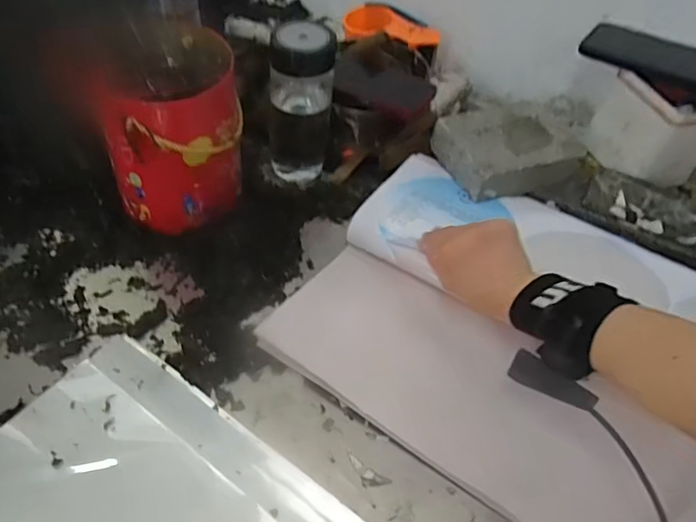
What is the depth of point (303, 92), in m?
0.642
